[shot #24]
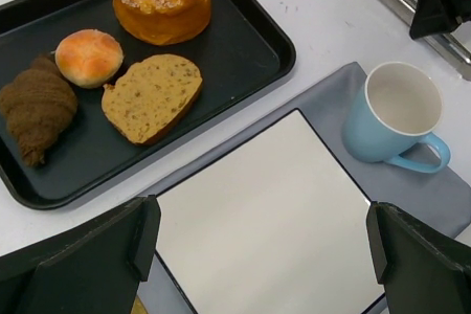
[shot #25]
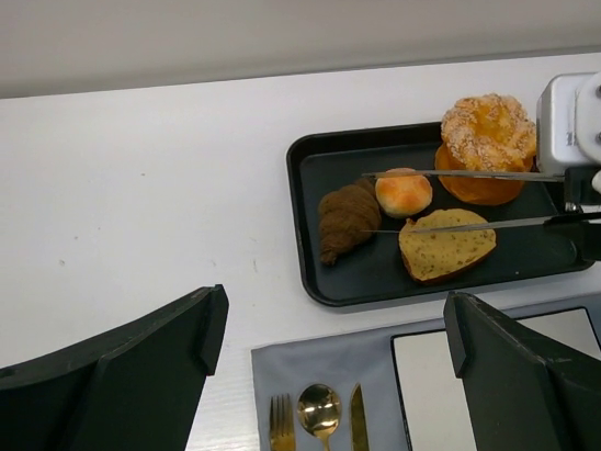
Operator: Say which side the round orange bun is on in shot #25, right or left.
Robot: right
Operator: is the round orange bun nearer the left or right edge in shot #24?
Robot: left
